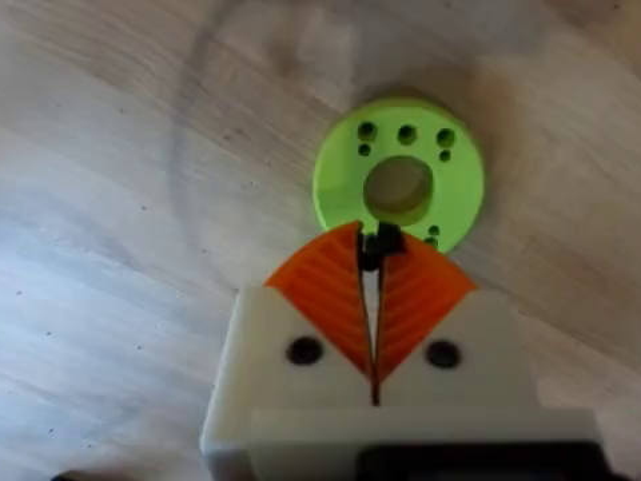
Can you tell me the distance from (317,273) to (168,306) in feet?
0.516

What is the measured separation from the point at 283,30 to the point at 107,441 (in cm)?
28.4

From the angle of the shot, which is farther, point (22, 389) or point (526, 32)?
point (22, 389)

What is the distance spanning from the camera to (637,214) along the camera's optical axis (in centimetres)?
27.1

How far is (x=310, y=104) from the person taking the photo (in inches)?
10.06

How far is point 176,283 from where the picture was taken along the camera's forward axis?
11.69 inches

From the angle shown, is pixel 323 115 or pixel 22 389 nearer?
pixel 323 115

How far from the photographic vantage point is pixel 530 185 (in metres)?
0.268

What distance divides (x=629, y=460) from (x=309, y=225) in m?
0.290

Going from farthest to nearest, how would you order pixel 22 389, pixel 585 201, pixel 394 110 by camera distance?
pixel 22 389 > pixel 585 201 > pixel 394 110

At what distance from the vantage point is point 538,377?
314mm

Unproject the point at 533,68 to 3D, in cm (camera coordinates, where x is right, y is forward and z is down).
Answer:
(11.1, 24.4, -8.9)

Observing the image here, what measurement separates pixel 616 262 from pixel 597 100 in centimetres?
10.0

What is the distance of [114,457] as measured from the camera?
1.130ft

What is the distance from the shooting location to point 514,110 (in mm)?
253

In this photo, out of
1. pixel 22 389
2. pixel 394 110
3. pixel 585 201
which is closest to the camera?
pixel 394 110

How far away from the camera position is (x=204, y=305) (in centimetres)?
30.2

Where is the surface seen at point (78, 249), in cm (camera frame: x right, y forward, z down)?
(-13.6, 29.0, 0.5)

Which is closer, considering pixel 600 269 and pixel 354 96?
pixel 354 96

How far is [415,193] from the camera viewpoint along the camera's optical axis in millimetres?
263

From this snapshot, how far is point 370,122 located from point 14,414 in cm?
29.4

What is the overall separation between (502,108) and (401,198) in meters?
0.072

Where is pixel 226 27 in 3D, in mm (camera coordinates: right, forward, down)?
(-46, 243, -105)
